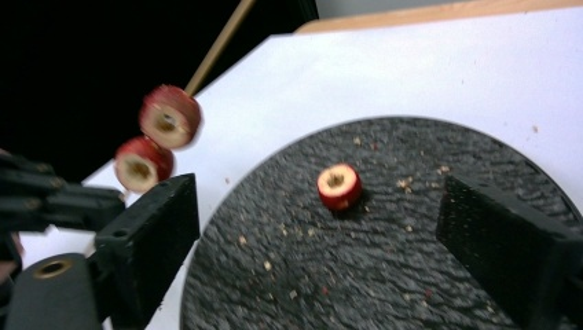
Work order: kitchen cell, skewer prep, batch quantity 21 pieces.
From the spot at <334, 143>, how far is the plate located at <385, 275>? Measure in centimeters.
11.0 centimetres
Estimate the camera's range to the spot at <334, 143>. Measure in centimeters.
23.4 centimetres
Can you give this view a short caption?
Robot gripper working with red fruit-like pieces
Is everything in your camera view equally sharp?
No, the nearest parts are blurry
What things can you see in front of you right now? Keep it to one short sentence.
I can see red-skinned, pale-centred round pieces, a thin wooden stick, a dark round mat or plate with crumbs, a white surface and black gripper parts.
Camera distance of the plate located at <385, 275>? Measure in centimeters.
15.5 centimetres
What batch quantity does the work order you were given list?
21 pieces
